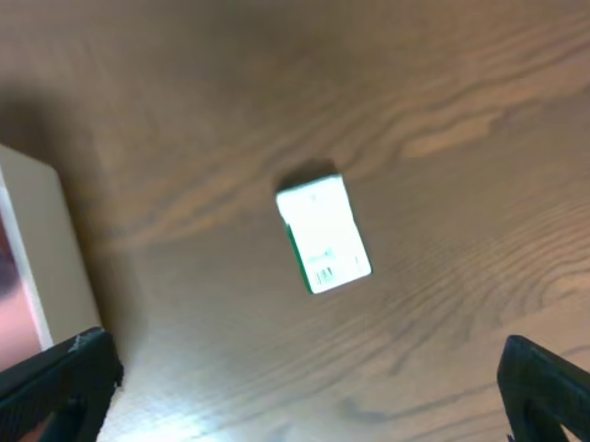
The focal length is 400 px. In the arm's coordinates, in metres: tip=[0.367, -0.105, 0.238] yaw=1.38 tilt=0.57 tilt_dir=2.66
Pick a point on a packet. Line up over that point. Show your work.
Packet: at (325, 233)
Where the gripper would land: (251, 294)
Gap right in the picture ≈ 0.057 m
Gap up in the picture ≈ 0.050 m
Picture right, in the arm's axes = (cos(yaw), sin(yaw)) = (cos(1.38), sin(1.38)) = (0.190, 0.982)
Picture up, in the arm's axes = (-sin(yaw), cos(yaw)) = (-0.982, 0.190)
Move = gap right * picture right + gap up * picture up = 0.057 * (0.190, 0.982) + 0.050 * (-0.982, 0.190) = (-0.038, 0.065) m
Goal = tip + move = (0.367, -0.105) + (-0.038, 0.065) = (0.329, -0.040) m
Distance to move = sqrt((-0.038)^2 + 0.065^2) = 0.075 m
Lined up already (within 0.02 m)? 0.075 >= 0.02, so no
